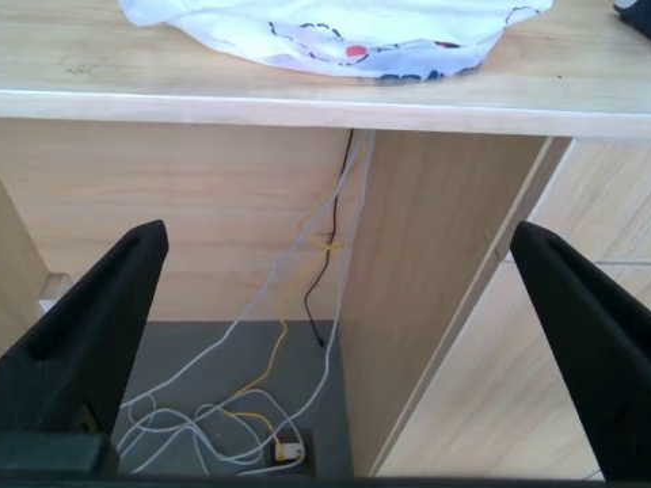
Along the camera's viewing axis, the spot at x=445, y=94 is 305 mm out.
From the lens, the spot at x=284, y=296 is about 1163 mm away.
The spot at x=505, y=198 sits 390 mm from the camera.
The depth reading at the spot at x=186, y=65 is 303 mm.
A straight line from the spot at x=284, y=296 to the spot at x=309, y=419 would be 313 mm long.
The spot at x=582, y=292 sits 104 mm from the camera.
